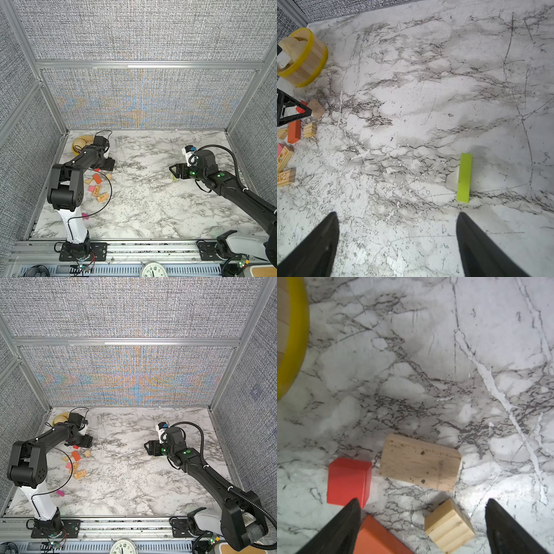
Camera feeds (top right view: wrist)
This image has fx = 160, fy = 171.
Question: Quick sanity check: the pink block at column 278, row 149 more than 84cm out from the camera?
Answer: No

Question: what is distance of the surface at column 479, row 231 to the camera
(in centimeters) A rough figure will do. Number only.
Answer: 8

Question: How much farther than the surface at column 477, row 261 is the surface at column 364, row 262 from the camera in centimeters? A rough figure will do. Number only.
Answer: 17

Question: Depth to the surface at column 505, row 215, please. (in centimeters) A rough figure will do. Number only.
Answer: 22

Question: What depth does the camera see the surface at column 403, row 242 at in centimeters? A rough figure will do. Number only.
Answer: 24

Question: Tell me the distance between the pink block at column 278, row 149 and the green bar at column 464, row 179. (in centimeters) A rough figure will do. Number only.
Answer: 47

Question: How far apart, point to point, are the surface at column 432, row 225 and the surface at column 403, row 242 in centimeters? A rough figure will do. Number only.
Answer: 5

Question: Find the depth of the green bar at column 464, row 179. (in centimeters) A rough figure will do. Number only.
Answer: 21

